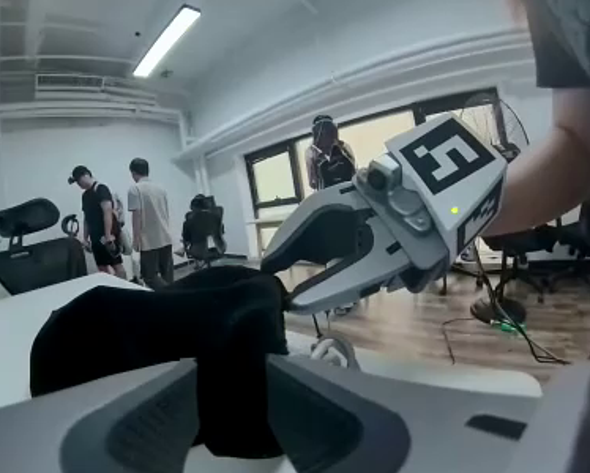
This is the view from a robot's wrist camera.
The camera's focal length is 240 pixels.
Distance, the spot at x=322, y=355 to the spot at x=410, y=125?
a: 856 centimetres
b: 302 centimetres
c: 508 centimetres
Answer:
b: 302 centimetres
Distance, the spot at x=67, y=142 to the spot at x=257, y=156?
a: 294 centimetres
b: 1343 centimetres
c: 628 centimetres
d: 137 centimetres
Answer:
a: 294 centimetres
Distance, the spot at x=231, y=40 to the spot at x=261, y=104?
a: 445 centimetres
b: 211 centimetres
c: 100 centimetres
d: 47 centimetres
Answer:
c: 100 centimetres
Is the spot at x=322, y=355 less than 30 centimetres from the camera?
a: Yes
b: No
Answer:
a: Yes
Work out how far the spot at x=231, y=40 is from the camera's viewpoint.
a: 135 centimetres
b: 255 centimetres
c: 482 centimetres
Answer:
b: 255 centimetres
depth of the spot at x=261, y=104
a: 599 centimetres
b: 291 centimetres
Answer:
b: 291 centimetres
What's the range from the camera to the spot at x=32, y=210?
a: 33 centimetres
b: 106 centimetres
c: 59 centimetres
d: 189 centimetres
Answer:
c: 59 centimetres
